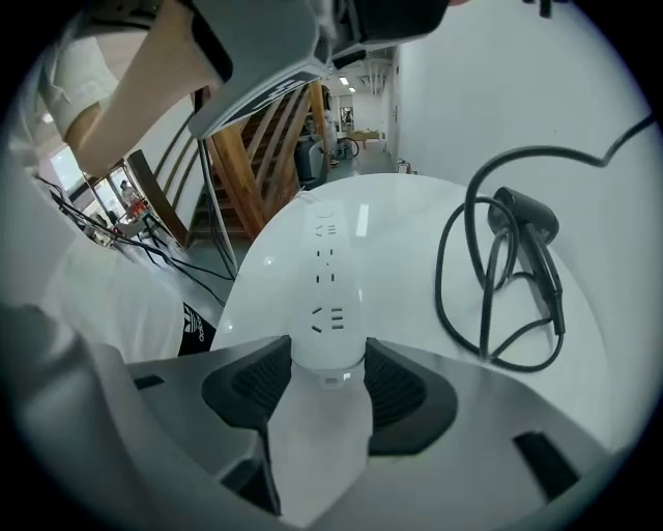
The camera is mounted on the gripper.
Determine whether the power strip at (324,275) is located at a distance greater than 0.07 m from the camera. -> yes
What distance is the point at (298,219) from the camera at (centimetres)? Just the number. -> 25
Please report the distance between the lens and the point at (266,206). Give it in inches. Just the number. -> 53
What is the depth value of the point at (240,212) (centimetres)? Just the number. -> 121
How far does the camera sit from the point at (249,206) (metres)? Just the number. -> 1.15
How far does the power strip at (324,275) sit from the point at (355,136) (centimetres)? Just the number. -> 448
